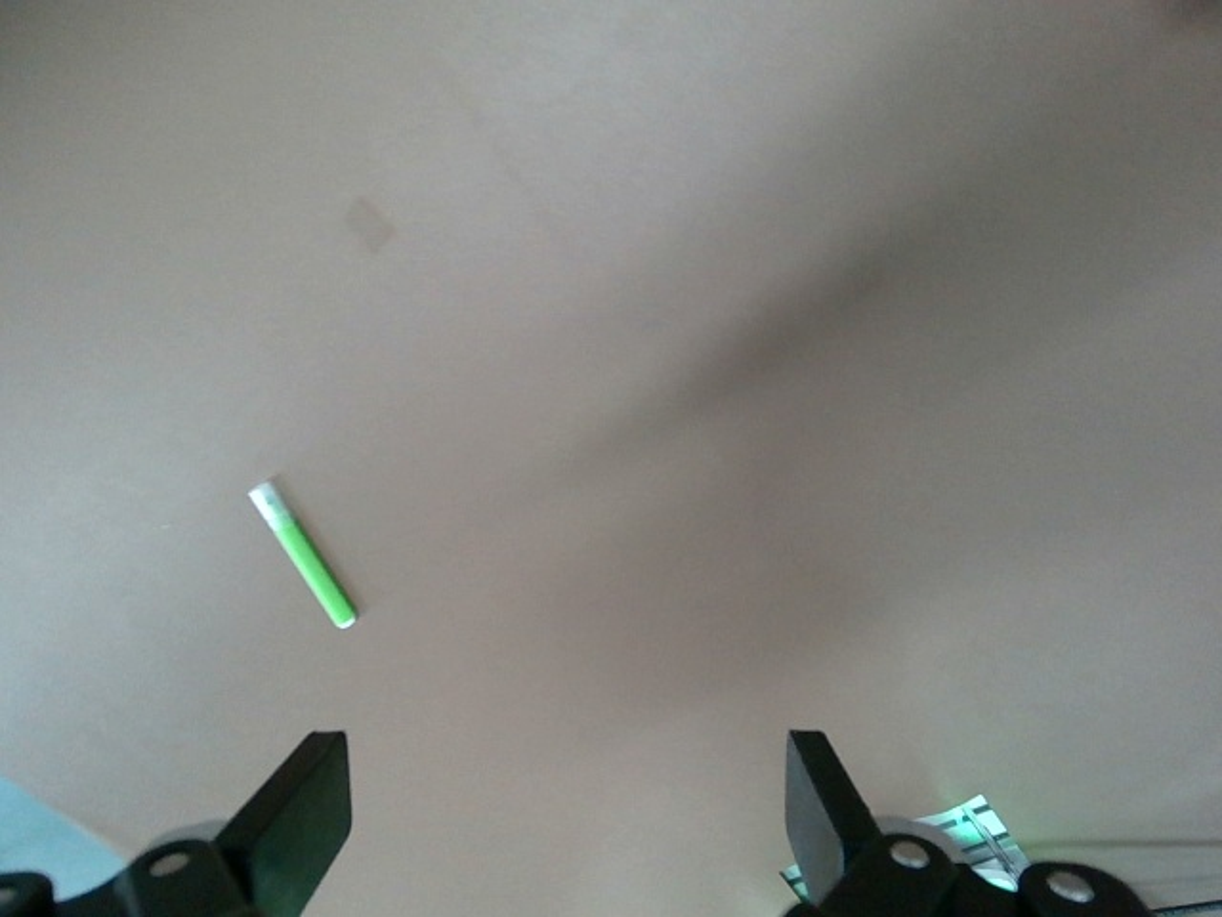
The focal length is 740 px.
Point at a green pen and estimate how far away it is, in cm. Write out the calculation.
Location: (264, 497)
Endpoints: (258, 487), (350, 626)
Apparent size = √((350 − 258)² + (626 − 487)²) = 167 px
Actual size ≈ 13.0 cm
Depth = focal length × actual size ÷ apparent size = 740 × 13.0 ÷ 167 = 57.6 cm
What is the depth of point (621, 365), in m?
0.482
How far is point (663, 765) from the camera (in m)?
0.626
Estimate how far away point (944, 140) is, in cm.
40.7
